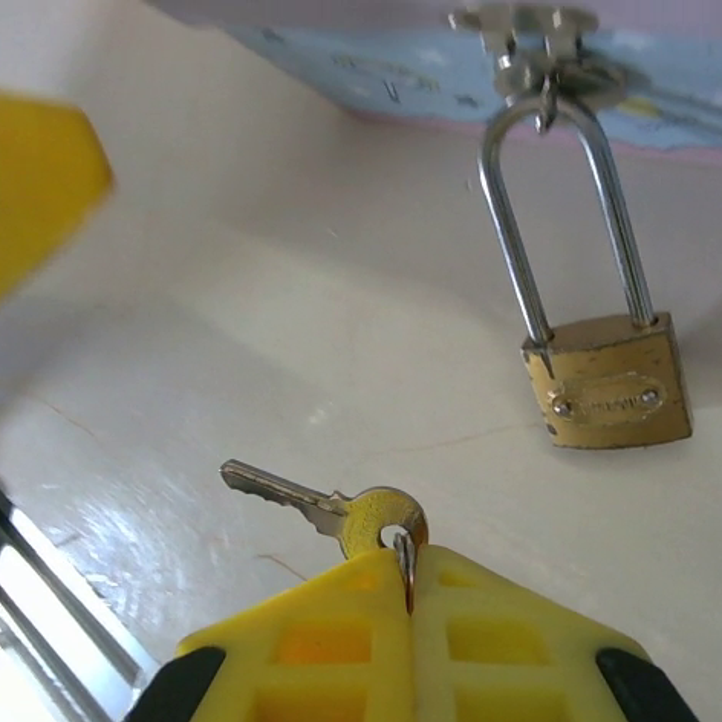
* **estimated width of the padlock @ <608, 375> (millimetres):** 25
